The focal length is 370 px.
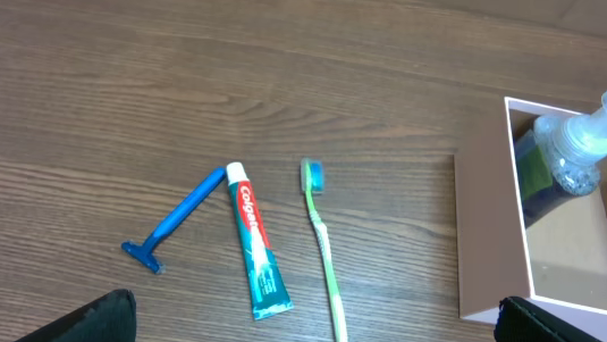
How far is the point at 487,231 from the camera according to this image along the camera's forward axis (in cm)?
31.5

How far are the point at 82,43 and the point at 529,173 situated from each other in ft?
1.643

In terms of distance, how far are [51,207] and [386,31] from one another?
1.479ft

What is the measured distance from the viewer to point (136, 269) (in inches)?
12.68

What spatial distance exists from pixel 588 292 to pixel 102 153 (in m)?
0.509

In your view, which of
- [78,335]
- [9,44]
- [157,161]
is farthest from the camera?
[9,44]

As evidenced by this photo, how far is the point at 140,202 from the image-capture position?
1.157 feet

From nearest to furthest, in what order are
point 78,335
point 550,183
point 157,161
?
point 78,335 → point 550,183 → point 157,161

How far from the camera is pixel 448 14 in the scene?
554mm

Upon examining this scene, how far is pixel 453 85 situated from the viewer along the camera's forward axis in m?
0.479

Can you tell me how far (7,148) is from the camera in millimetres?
366

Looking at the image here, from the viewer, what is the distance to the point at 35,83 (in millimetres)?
407

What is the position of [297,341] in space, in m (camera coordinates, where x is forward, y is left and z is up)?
(0.307, 0.005, -0.143)

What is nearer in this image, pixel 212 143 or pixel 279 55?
pixel 212 143

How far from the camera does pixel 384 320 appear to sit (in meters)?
0.323

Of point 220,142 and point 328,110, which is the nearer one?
point 220,142

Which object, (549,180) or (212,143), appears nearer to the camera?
(549,180)

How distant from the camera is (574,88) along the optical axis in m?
0.508

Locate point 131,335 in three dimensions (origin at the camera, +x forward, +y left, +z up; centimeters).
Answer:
(9.5, 4.4, -4.2)

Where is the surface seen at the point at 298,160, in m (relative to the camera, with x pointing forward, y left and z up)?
(0.395, 0.004, 0.011)

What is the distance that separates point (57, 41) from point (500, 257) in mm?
518

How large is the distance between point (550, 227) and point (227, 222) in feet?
1.133

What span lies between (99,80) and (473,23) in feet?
1.700
